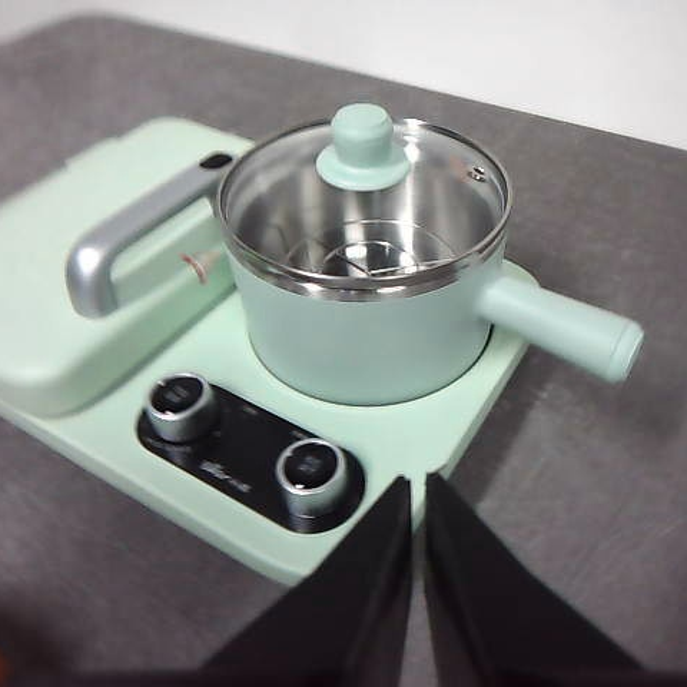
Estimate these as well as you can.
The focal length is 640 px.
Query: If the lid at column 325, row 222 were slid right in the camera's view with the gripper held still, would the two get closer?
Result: Yes
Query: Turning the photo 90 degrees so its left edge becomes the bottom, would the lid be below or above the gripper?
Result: Below
